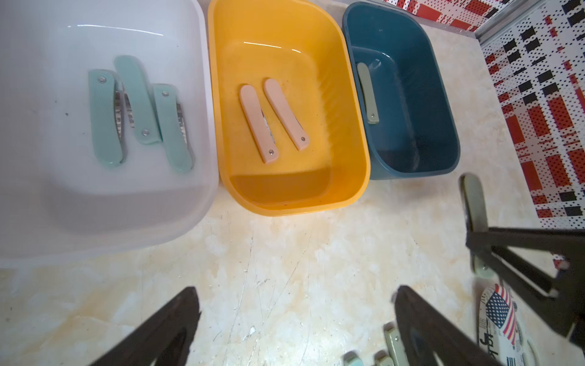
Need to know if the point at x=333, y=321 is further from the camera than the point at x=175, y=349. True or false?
True.

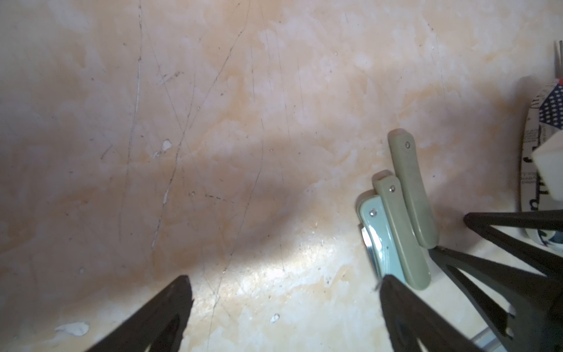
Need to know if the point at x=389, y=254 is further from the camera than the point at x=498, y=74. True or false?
False.

